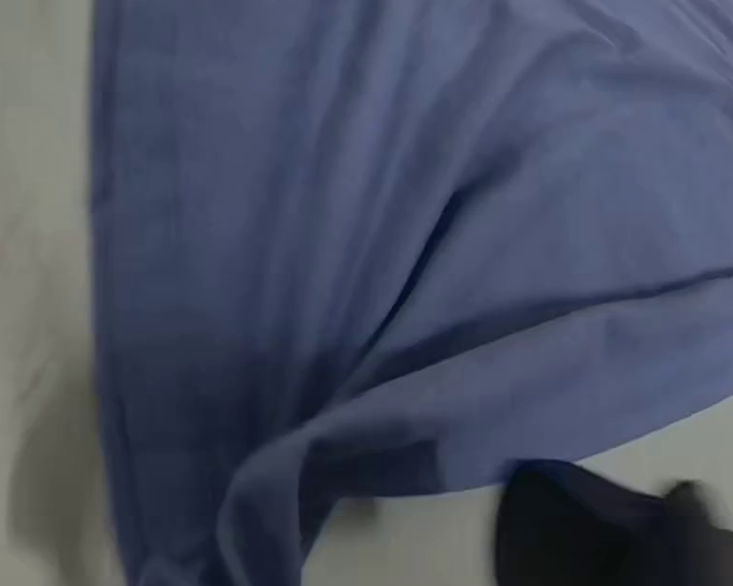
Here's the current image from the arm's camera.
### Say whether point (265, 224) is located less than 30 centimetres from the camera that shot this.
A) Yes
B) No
A

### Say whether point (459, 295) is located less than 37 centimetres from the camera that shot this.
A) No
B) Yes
B

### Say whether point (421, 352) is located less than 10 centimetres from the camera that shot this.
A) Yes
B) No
B

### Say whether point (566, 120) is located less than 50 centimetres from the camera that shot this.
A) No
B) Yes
B

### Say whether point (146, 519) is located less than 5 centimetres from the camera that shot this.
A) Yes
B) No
B

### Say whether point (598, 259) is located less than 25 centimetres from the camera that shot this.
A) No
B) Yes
B

